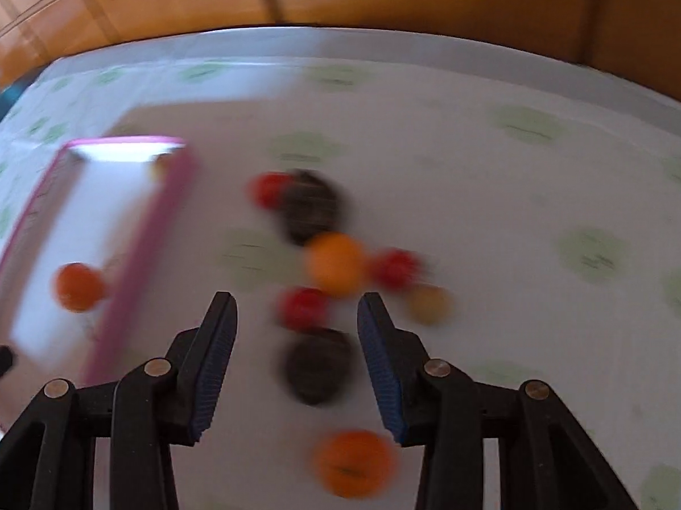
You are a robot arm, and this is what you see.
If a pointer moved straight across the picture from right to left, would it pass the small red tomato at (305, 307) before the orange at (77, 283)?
yes
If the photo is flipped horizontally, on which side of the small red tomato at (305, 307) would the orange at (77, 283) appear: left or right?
right
